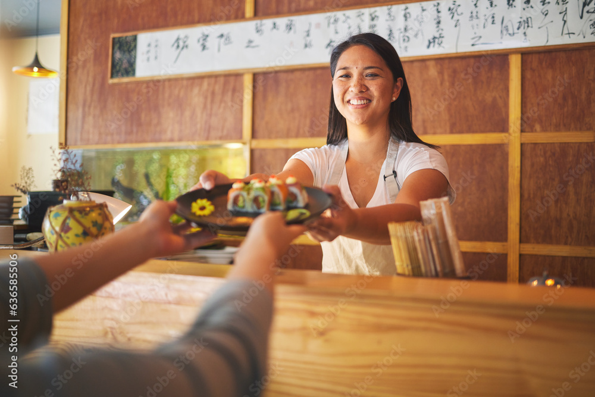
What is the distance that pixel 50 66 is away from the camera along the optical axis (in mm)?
5781

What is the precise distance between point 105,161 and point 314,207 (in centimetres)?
320

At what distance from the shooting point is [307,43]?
304cm

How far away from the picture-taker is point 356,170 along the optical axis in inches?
66.2

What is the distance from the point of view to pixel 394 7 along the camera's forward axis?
112 inches

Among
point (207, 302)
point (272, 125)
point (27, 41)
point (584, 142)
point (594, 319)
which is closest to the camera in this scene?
point (207, 302)

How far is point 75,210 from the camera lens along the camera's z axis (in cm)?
102

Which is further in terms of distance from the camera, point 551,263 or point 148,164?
point 148,164

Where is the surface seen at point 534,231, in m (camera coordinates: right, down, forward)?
(1.44, 0.20, 2.61)

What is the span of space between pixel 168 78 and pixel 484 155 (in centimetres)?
243

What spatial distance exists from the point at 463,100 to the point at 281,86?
1.25 m

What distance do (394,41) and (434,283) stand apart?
2.36 meters

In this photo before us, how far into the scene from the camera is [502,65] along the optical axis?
8.69ft

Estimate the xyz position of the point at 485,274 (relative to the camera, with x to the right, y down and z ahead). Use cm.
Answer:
(119, 48, 271)

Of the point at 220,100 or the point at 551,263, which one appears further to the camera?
the point at 220,100

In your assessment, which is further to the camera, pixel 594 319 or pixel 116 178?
pixel 116 178

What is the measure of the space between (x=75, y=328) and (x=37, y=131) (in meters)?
5.90

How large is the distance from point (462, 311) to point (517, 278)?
86.0 inches

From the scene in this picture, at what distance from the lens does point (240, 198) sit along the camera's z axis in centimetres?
106

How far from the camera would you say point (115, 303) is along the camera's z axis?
0.97m

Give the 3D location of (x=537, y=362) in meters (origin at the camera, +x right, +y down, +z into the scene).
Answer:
(0.40, 0.28, 0.72)

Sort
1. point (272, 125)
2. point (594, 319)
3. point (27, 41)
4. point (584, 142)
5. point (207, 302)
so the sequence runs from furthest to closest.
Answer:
point (27, 41), point (272, 125), point (584, 142), point (594, 319), point (207, 302)

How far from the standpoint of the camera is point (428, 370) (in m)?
0.77
